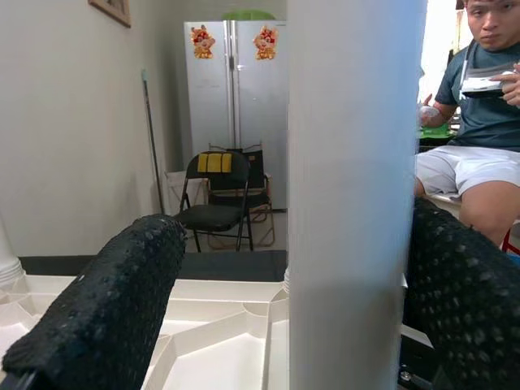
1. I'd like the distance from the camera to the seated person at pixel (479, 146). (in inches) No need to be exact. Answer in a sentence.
The depth of the seated person at pixel (479, 146) is 42 inches.
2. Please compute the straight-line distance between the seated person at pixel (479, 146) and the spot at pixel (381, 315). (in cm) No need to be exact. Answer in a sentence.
A string stretched from the seated person at pixel (479, 146) to the spot at pixel (381, 315) would measure 121 centimeters.
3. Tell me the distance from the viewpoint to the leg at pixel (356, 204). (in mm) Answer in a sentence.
Measured from the camera, the leg at pixel (356, 204) is 72 millimeters away.
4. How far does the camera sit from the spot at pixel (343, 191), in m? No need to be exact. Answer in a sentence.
The spot at pixel (343, 191) lies at roughly 0.07 meters from the camera.
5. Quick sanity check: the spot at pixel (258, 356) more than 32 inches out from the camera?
No.
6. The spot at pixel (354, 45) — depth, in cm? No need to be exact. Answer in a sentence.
Along the camera's viewing axis, the spot at pixel (354, 45) is 7 centimeters out.
